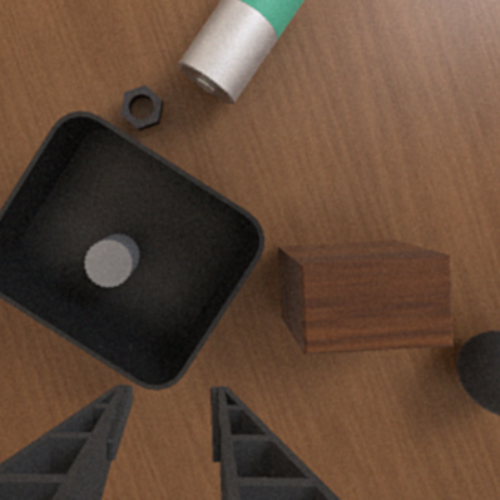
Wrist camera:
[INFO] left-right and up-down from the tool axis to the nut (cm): left 2.4; up 11.1
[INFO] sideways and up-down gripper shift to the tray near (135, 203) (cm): left 2.5; up 5.6
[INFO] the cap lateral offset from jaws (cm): left 3.3
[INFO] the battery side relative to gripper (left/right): right
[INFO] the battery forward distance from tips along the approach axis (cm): 6.1
